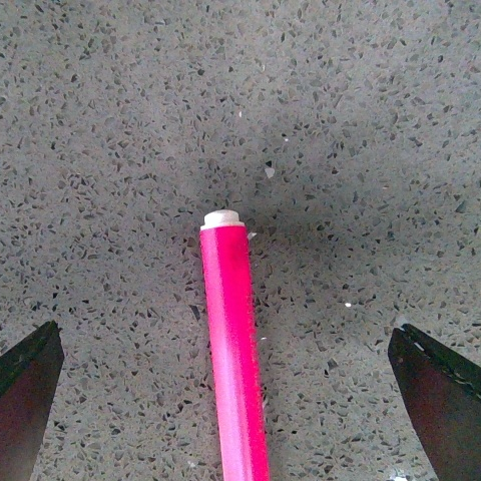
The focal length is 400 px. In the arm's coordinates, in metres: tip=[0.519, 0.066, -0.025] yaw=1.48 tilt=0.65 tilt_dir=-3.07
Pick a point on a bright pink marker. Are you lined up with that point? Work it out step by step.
Bright pink marker: at (232, 351)
Spot straight below the gripper: (219, 325)
Error right in the picture ≈ 0.005 m
Error up in the picture ≈ -0.008 m
Picture right, in the arm's axes = (cos(yaw), sin(yaw)) = (cos(1.48), sin(1.48)) = (0.091, 0.996)
Picture up, in the arm's axes = (-sin(yaw), cos(yaw)) = (-0.996, 0.091)
Move = error right × picture right + error up × picture up = 0.005 × (0.091, 0.996) + (-0.008) × (-0.996, 0.091) = (0.008, 0.004) m
Target = tip + move = (0.519, 0.066) + (0.008, 0.004) = (0.527, 0.070) m
Length of the move = √(0.008² + 0.004²) = 0.009 m
Lined up (within 0.02 m)? 0.009 < 0.02, so yes
